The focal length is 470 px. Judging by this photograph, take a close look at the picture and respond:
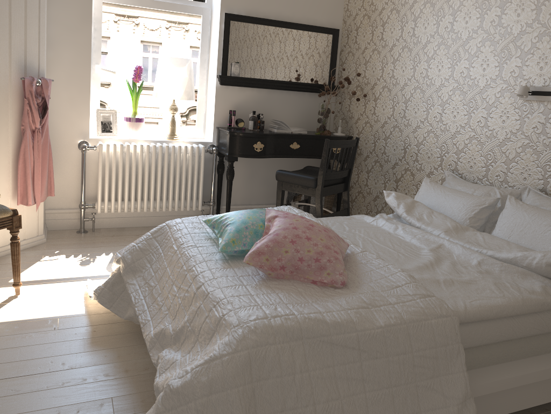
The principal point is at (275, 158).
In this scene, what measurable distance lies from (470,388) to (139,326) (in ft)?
4.79

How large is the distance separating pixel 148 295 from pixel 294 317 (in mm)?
848

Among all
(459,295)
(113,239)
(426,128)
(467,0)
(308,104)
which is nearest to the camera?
(459,295)

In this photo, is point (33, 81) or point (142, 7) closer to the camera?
point (33, 81)

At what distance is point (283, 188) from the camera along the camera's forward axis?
3409 mm

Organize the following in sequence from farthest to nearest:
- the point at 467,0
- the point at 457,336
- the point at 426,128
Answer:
the point at 426,128 > the point at 467,0 > the point at 457,336

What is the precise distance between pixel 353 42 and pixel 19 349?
3.24m

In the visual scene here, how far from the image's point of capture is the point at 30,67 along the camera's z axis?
9.86 feet

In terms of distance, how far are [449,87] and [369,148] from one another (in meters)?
0.94

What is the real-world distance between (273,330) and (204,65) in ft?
10.1

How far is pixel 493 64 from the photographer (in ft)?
8.88

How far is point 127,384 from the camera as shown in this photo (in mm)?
1801

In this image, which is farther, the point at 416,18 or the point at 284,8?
the point at 284,8

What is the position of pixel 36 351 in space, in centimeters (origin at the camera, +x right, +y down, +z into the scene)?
(-99, 80, 197)

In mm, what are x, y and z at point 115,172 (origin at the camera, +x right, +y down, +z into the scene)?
(-1229, 101, 3659)

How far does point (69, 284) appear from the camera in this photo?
8.61ft

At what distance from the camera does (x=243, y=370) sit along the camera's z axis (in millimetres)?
1202

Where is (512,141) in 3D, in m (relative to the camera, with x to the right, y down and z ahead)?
(1.29, -0.10, 2.59)

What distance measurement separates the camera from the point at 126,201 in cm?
356

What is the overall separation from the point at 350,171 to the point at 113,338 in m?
2.03

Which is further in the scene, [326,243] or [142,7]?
[142,7]

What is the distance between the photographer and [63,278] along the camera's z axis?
8.84 ft

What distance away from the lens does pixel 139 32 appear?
150 inches
